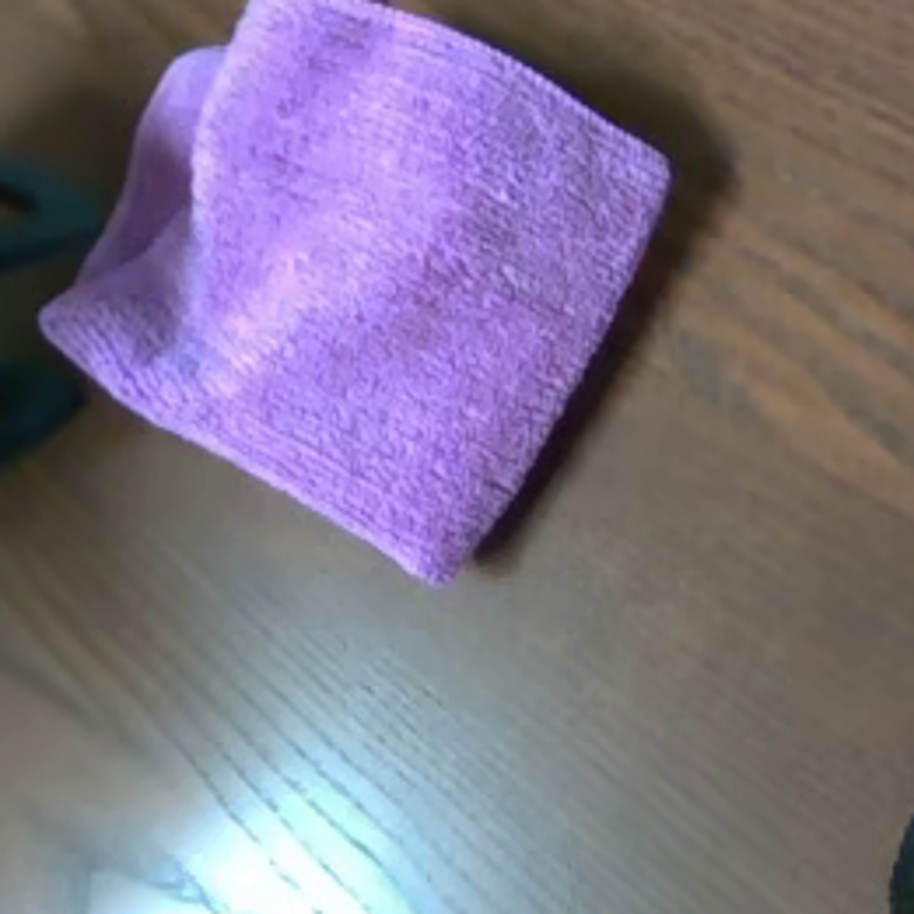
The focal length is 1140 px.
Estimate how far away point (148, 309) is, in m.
0.336
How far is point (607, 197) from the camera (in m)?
0.289
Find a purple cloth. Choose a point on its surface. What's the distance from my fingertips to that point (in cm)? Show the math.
Where the fingertips would meet: at (330, 887), depth ≈ 9.5 cm
Purple cloth: at (337, 302), depth ≈ 30.5 cm
Forward = object depth − fingertip depth = 30.5 − 9.5 = 21.0 cm
Right of the fingertips ≈ 0.2 cm
Down from the fingertips ≈ -8.0 cm
Total distance = √(forward² + right² + down²) = √(21.0² + 0.2² + (-8.0)²) = 22.5 cm
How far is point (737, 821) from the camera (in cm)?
28.0
